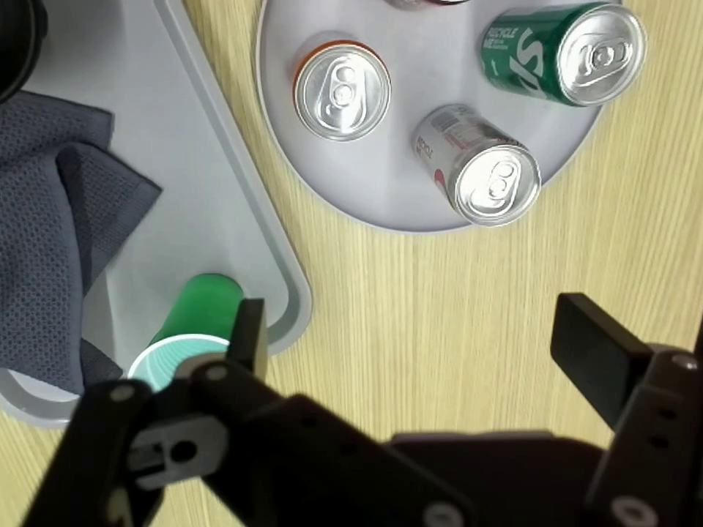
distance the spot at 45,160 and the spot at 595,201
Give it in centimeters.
44.0 cm
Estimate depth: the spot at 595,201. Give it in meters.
0.473 m
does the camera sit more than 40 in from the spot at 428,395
no
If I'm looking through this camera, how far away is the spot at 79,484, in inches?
3.1 in
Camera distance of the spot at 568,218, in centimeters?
47.7 cm
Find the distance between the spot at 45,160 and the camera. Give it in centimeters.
36.5 cm
